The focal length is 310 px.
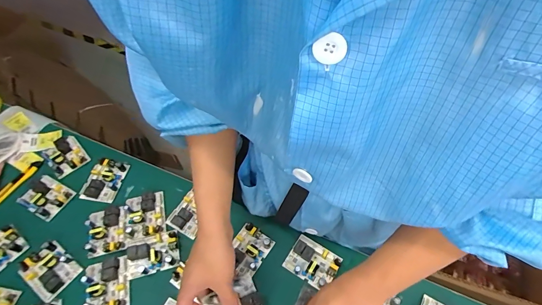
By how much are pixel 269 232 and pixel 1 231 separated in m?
0.459

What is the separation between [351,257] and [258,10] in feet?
1.416

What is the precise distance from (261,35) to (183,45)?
0.213 feet

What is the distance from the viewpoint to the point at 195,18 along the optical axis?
7.96 inches

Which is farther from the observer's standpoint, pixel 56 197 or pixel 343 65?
pixel 56 197

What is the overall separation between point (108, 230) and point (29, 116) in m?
0.377

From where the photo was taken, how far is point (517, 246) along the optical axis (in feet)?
0.849

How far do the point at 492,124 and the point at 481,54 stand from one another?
0.144 ft

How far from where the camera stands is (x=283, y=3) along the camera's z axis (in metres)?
0.221

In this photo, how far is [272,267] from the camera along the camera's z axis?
52.1 centimetres

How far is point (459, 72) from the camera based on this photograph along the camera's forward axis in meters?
0.187

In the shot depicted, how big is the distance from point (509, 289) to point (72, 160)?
102.2 centimetres

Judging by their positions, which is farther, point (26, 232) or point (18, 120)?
point (18, 120)

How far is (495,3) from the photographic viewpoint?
15.4 centimetres

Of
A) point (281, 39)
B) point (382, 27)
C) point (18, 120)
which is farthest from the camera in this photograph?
point (18, 120)

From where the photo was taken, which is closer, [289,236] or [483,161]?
[483,161]

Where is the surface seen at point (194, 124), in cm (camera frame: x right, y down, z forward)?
(-8.3, -3.2, 35.4)

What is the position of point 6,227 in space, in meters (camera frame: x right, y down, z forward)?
(-0.454, 0.129, 0.576)

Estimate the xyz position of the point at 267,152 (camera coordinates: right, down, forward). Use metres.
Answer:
(-0.003, 0.000, 0.346)

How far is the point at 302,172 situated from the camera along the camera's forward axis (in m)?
0.289

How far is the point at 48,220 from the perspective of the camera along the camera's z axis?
59.1cm

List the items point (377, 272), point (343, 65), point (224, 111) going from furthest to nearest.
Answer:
point (377, 272) > point (224, 111) > point (343, 65)

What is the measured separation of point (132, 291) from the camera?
0.512m
